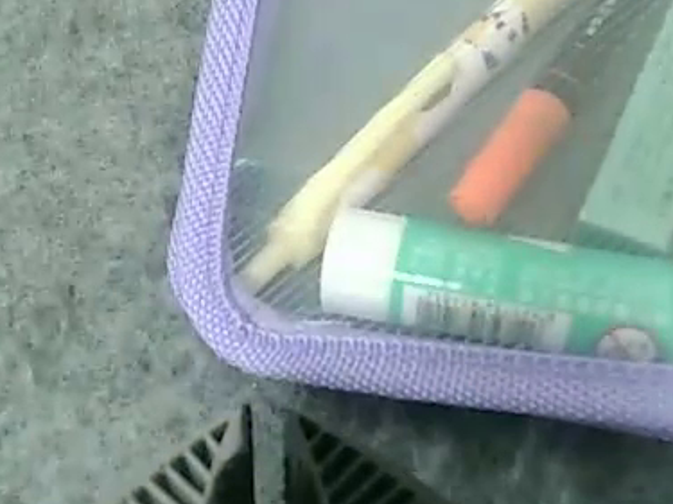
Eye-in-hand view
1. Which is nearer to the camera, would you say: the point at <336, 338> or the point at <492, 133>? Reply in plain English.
Comparing the point at <336, 338> and the point at <492, 133>, the smaller distance from the camera belongs to the point at <336, 338>.
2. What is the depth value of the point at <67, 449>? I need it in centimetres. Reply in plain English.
The distance between the camera and the point at <67, 449> comes out to 15.3 centimetres.
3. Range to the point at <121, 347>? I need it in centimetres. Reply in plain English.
The camera sees the point at <121, 347> at a depth of 15.9 centimetres.
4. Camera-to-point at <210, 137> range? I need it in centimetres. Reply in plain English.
The point at <210, 137> is at a depth of 16.2 centimetres.
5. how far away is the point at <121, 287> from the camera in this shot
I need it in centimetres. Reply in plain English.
The z-distance from the camera to the point at <121, 287> is 16.3 centimetres.
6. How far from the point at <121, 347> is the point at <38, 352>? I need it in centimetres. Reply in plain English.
The point at <38, 352> and the point at <121, 347> sit about 1.7 centimetres from each other.
